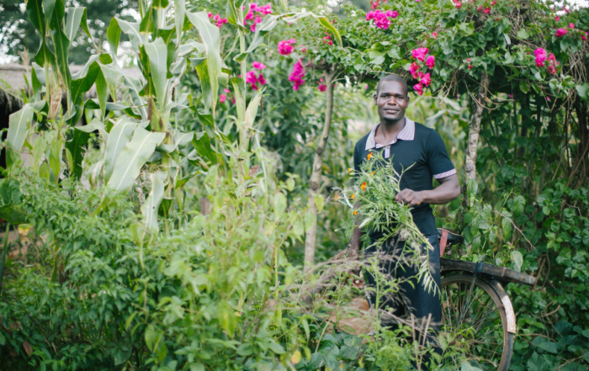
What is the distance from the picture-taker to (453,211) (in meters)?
2.55

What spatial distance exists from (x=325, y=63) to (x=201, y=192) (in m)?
1.59

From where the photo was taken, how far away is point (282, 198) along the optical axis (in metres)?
1.34

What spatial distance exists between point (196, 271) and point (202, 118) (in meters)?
1.15

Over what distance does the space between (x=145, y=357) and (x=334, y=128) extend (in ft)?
10.4

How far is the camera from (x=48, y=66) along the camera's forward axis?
237 centimetres

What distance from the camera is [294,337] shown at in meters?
1.43

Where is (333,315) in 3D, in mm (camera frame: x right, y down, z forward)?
(193, 643, 2002)

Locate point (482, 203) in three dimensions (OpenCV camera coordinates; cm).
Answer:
(127, 12, 274)

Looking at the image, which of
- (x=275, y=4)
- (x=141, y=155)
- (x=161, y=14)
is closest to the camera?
(x=141, y=155)

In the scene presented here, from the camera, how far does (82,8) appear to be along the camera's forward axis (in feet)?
7.65

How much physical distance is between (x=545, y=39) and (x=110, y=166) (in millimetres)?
2480

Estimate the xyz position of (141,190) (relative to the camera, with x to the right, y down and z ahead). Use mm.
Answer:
(-819, 27, 2178)

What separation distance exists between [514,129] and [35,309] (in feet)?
10.7

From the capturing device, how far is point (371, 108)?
591 centimetres

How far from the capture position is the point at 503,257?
250 centimetres

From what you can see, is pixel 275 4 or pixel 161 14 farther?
pixel 275 4

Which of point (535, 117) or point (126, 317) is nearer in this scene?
point (126, 317)

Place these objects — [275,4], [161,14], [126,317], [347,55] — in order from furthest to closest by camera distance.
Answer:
[275,4], [347,55], [161,14], [126,317]

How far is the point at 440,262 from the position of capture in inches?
94.9

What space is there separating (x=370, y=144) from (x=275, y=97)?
1946 mm

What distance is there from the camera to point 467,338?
8.13 ft

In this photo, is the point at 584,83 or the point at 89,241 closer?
the point at 89,241
